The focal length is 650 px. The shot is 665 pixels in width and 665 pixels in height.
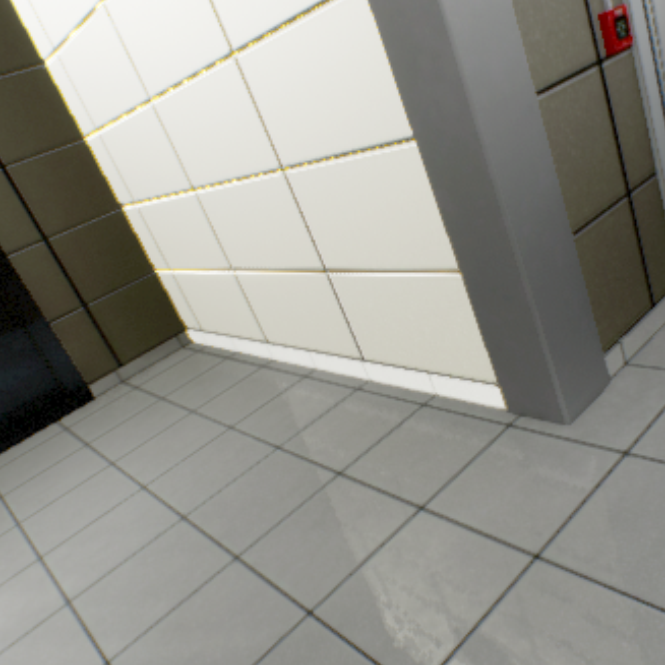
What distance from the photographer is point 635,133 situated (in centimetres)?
243

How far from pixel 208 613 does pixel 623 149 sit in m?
2.23

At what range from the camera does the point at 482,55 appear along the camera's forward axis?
191 centimetres

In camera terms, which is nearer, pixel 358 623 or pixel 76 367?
pixel 358 623

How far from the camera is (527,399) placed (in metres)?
2.38

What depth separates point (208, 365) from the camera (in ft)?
14.9

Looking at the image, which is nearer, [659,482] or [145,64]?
[659,482]

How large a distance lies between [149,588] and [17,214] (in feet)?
9.85

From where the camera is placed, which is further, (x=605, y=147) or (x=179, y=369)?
(x=179, y=369)

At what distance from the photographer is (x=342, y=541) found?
2.23 metres

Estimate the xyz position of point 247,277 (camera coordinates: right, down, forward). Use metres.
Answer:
(-0.47, -0.32, 3.86)

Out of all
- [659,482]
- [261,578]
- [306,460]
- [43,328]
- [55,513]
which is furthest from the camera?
[43,328]

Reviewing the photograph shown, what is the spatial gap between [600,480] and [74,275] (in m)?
3.90

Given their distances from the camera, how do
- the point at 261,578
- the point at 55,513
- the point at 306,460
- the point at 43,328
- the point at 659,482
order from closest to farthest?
the point at 659,482
the point at 261,578
the point at 306,460
the point at 55,513
the point at 43,328

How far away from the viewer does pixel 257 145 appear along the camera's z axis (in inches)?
119

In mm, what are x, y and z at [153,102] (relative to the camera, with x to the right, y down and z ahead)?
(-924, -1219, 3618)

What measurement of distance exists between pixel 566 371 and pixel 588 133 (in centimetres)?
86

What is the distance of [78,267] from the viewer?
4751 mm

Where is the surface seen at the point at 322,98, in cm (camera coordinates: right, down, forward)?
(-2, -88, 249)

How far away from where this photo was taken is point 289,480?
274cm

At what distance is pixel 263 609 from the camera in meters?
2.10

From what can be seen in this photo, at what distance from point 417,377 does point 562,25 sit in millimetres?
1531

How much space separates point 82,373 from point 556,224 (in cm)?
370
